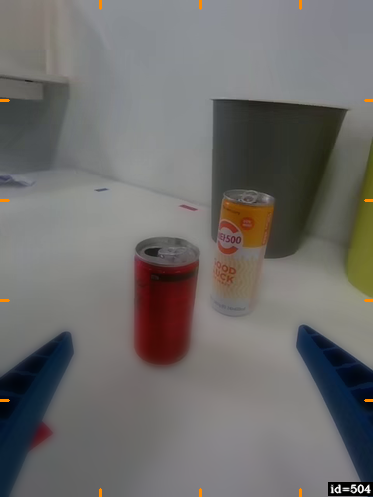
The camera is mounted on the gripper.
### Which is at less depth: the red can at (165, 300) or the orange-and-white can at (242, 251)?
red can

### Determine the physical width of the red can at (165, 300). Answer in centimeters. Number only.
4.9

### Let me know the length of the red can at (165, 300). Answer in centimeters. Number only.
11.3

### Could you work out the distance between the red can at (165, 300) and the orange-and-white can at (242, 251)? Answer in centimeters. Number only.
10.9

